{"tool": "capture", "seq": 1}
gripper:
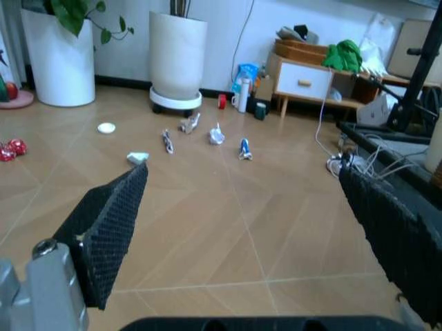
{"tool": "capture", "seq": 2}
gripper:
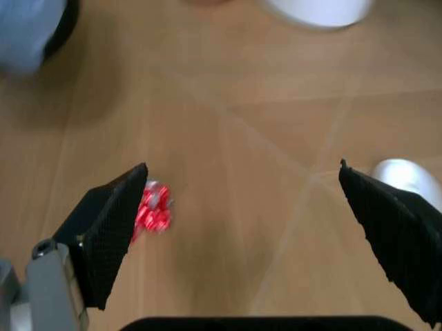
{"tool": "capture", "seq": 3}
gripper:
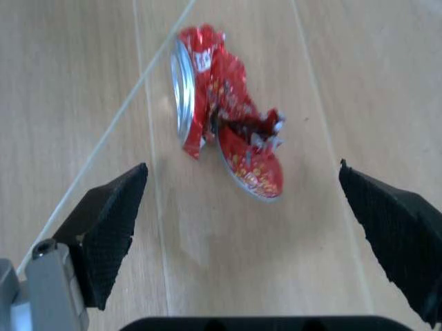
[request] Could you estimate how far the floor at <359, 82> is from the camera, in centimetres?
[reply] 21
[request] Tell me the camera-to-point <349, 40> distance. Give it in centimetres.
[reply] 22
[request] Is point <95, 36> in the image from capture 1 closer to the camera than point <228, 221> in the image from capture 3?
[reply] No.
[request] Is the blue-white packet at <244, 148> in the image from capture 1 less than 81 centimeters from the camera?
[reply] No.
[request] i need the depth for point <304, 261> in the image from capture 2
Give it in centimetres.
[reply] 31
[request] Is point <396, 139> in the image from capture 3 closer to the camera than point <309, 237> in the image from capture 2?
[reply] Yes.
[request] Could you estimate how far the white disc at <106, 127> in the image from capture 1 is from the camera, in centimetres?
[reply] 131
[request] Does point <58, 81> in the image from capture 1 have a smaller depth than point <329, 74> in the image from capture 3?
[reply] No.
